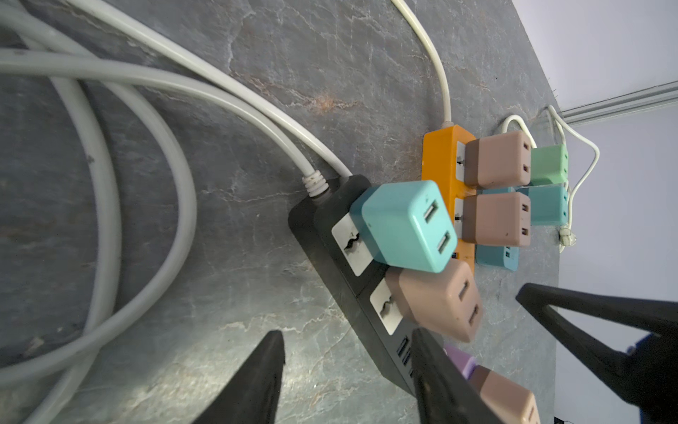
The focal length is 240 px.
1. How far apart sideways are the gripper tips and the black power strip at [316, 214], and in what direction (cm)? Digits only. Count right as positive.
-1.3
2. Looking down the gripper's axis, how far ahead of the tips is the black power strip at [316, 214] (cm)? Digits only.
5.1
